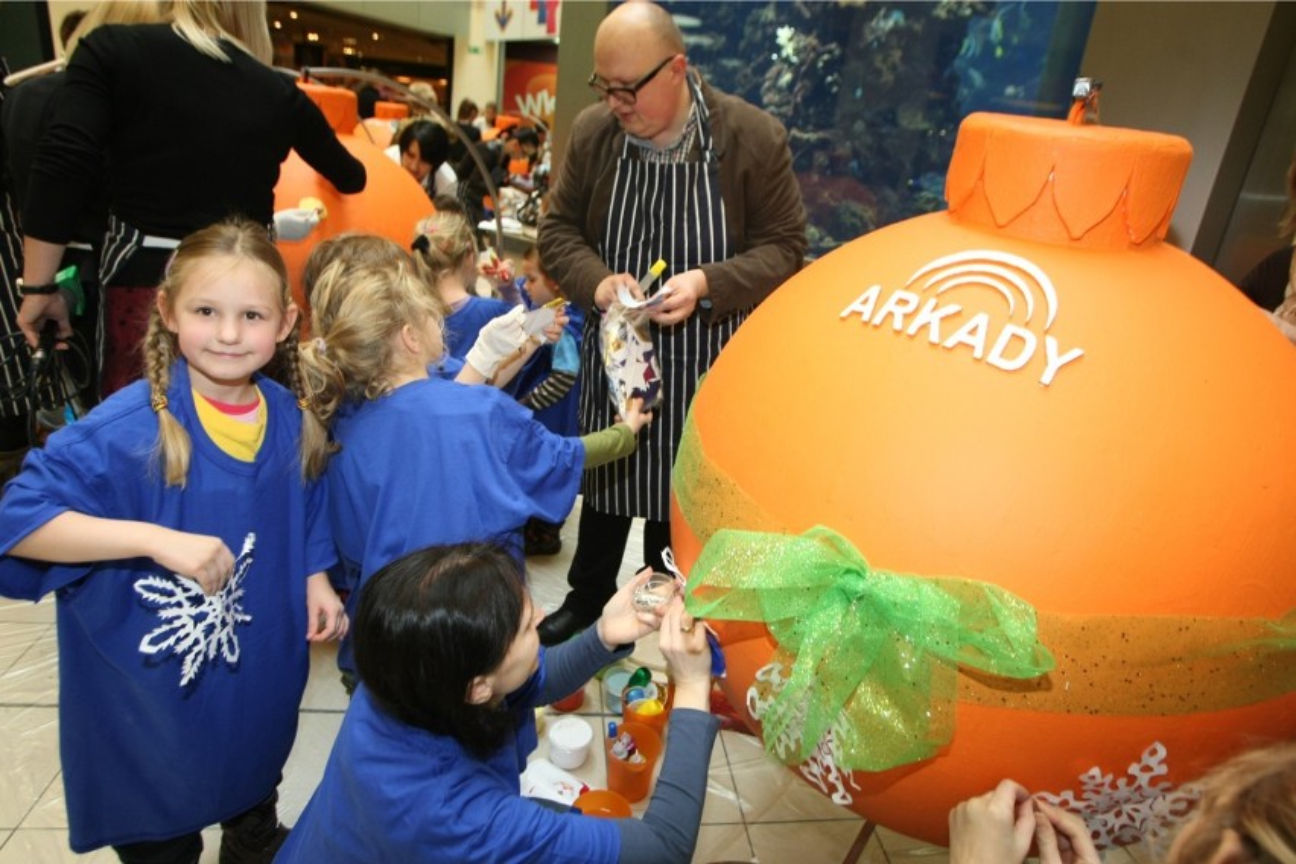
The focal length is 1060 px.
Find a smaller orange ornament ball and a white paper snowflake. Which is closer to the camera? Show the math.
Smaller orange ornament ball: at (347, 212), depth ≈ 232.1 cm
White paper snowflake: at (1129, 802), depth ≈ 115.6 cm
Comparison: 115.6 < 232.1
Closer to the camera: white paper snowflake
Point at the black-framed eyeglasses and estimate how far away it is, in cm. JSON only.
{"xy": [625, 90], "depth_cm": 174.2}
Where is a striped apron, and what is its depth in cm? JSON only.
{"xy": [683, 347], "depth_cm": 192.1}
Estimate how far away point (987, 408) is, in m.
1.113
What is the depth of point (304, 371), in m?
1.521
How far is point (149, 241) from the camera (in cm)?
180.1
